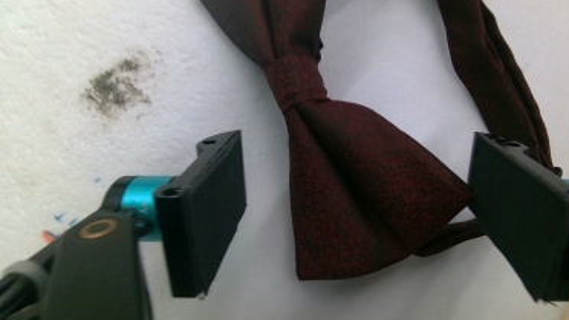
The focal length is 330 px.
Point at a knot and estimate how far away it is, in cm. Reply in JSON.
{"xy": [294, 77], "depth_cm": 9.1}
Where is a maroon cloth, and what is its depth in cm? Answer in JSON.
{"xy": [380, 196], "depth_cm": 8.3}
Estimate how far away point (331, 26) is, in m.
0.133
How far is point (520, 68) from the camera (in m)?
0.133
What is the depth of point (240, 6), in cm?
9.8
